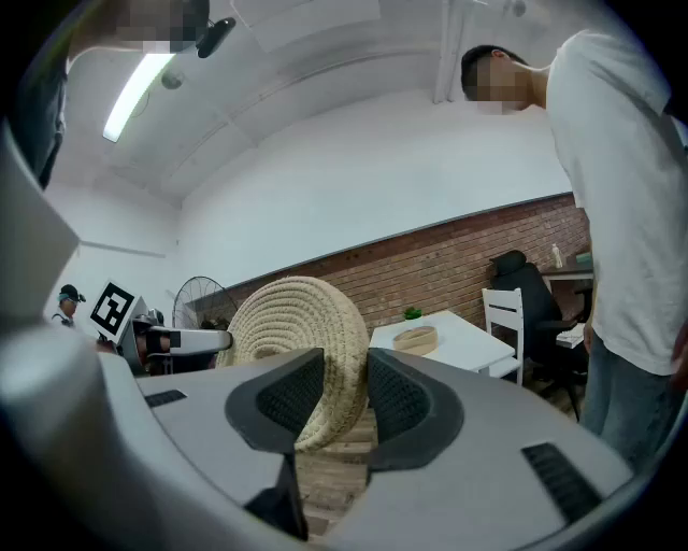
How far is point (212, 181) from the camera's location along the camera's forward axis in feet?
5.95

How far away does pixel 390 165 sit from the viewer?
1231 mm

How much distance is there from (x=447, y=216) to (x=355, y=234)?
2.452 feet

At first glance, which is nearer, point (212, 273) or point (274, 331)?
point (274, 331)

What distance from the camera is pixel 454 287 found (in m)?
1.19

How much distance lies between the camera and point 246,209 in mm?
1576

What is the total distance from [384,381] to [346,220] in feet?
4.31

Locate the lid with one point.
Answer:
[297,345]

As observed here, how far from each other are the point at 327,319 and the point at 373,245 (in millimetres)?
1301

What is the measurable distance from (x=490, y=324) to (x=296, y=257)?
5.465ft

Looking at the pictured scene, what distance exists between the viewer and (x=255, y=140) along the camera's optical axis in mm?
1581

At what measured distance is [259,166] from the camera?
1.58 meters

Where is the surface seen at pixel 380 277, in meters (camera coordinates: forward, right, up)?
(1.343, 0.294, -0.030)

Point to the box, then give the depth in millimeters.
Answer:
[416, 340], 688 millimeters

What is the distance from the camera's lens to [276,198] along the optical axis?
4.860 ft

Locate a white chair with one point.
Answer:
(505, 322)

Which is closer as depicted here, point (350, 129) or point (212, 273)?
point (350, 129)

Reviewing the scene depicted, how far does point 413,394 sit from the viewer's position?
62mm

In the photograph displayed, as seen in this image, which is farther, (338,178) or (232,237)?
(232,237)

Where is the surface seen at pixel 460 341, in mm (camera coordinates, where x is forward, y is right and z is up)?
(626, 533, -314)
